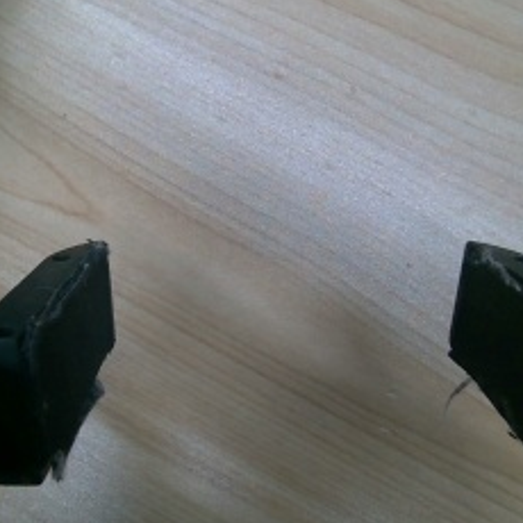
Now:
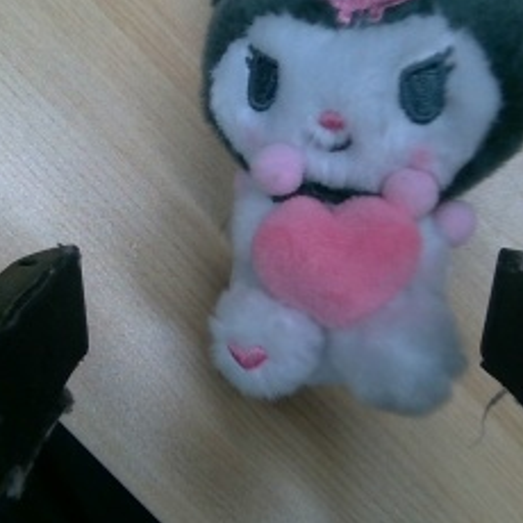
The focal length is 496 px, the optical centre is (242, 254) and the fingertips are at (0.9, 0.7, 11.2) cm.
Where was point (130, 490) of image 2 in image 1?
out of view
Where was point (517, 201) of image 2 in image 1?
[21, 156]
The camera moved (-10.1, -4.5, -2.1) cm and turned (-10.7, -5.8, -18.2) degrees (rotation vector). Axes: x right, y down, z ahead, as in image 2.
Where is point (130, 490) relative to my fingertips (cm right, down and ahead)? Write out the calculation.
Same point in image 1: out of view, so can't triangulate
Estimated depth: about 14.9 cm
Right of the camera = (x - centre x) * depth / focal length = (130 - 242) * 14.9 / 496 = -3.4 cm
Down from the camera = (y - centre y) * depth / focal length = (490 - 254) * 14.9 / 496 = 7.1 cm
From the fingertips = (right, down, depth) - fingertips = (-3.4, 7.1, 14.9) - (0.9, 0.7, 11.2) = (-4.3, 6.4, 3.7) cm
Between the fingers? no
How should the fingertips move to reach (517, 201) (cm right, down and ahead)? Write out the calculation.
Same point in image 1: (21, 156)
Lens distortion: small
Without the rotation = (21, 156) rotated by (10.7, 5.8, 18.2) degrees = (122, 2)
Shift in x = 122 - 517 = -395 px
Pixels from centre = 122 - 242 = -120 px
Depth = (focal length * move right - pixels from centre * move ahead) / shift = (496 * (-10.1) - (-120) * (-2.1)) / (-395) = (-5009.6 - 252) / (-395) = -5261.6 / (-395) = 13.3 cm
Right of the camera = (x - centre x) * depth / focal length = (517 - 242) * 13.3 / 496 = 7.4 cm
Down from the camera = (y - centre y) * depth / focal length = (201 - 254) * 13.3 / 496 = -1.4 cm
From the fingertips = (right, down, depth) - fingertips = (7.4, -1.4, 13.3) - (0.9, 0.7, 11.2) = (6.5, -2.1, 2.1) cm
Between the fingers? no
